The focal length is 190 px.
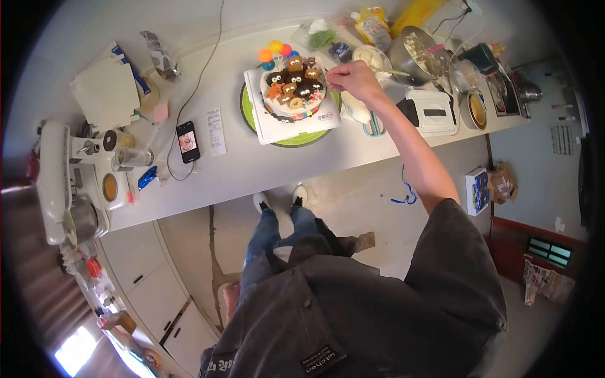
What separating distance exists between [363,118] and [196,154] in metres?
0.609

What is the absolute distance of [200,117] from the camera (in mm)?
611

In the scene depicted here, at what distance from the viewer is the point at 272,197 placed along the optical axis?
4.538ft

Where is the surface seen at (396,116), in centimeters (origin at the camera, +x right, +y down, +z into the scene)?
(17.0, -11.6, 29.0)

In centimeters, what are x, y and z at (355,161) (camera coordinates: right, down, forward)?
(21.4, -8.1, 69.3)

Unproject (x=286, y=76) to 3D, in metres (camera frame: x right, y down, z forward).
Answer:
(-0.026, -0.252, 0.408)

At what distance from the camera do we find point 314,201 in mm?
1500

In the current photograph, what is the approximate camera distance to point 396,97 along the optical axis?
74.3 centimetres

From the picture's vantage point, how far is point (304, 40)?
60.8 centimetres

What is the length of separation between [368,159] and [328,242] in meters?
0.360

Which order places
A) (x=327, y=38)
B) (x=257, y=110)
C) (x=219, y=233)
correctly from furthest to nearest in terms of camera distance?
(x=219, y=233) → (x=327, y=38) → (x=257, y=110)

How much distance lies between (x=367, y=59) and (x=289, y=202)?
1.060 metres

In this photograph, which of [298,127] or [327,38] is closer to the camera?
[298,127]

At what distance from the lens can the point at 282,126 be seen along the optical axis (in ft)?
1.661

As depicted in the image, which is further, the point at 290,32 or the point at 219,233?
the point at 219,233

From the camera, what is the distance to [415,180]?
31.6cm

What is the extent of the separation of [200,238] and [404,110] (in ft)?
5.263

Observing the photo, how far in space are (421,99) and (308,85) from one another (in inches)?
16.39

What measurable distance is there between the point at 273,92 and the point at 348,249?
442mm

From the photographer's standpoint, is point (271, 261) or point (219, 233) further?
point (219, 233)

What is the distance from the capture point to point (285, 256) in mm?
494

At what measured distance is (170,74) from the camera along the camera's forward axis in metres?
0.527

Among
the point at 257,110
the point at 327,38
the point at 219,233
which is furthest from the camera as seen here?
the point at 219,233
